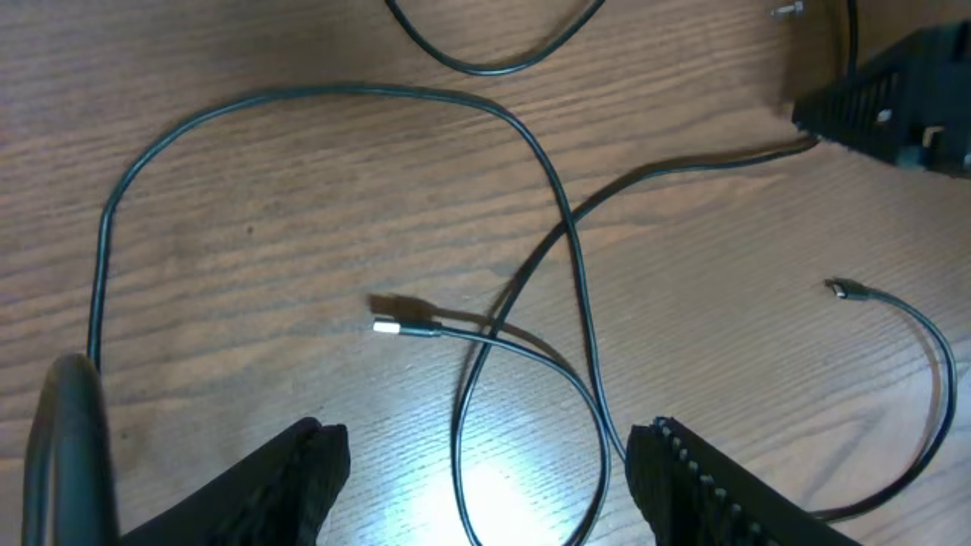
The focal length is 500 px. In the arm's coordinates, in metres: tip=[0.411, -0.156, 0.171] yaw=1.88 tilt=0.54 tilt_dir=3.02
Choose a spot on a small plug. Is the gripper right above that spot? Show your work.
Small plug: pixel (847, 288)
Spot straight below the gripper: (407, 343)
Gap right in the picture ≈ 0.298 m
Gap up in the picture ≈ 0.034 m
Picture right, in the arm's axes = (cos(yaw), sin(yaw)) = (cos(1.88), sin(1.88)) = (-0.304, 0.953)
Picture up, in the arm's axes = (-sin(yaw), cos(yaw)) = (-0.953, -0.304)
Move = gap right * picture right + gap up * picture up = 0.298 * (-0.304, 0.953) + 0.034 * (-0.953, -0.304) = (-0.123, 0.274) m
Goal = tip + move = (0.411, -0.156) + (-0.123, 0.274) = (0.288, 0.118) m
Distance to move = sqrt((-0.123)^2 + 0.274^2) = 0.300 m
Lined up (within 0.02 m)? 0.300 >= 0.02, so no
